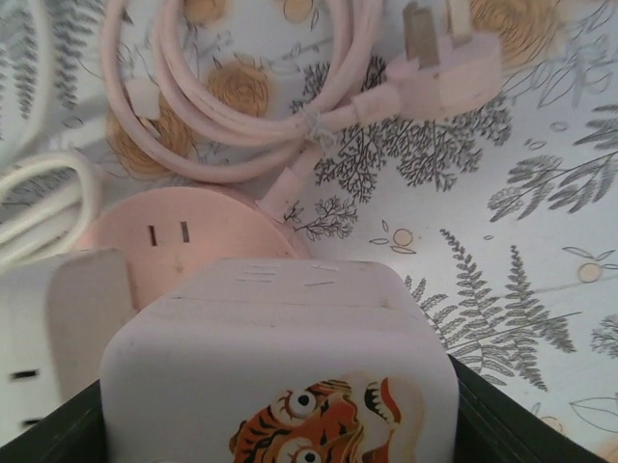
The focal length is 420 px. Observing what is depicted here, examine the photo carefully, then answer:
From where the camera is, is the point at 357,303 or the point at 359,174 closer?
the point at 357,303

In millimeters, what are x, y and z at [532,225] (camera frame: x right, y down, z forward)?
(88, -2, 171)

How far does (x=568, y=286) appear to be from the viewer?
0.173 m

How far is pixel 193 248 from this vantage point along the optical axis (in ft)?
0.497

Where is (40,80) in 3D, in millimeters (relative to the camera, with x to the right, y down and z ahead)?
(-119, -67, 174)

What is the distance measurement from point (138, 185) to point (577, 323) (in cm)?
19.0

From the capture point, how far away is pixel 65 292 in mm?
106

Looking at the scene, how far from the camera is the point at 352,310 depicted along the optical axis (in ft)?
0.266

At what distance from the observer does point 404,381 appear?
0.068 metres

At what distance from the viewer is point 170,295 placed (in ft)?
0.277

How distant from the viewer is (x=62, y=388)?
99 mm

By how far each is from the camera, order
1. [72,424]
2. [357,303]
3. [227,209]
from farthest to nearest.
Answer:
[227,209], [357,303], [72,424]

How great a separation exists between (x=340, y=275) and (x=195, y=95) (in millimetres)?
98

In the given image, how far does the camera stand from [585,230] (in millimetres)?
170

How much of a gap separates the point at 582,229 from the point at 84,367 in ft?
0.601

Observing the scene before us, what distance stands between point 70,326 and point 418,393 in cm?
8.9

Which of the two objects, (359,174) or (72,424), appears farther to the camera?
(359,174)

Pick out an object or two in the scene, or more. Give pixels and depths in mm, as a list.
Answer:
- tiger-sticker plug (279,338): 68 mm
- pink round socket (183,232): 151 mm
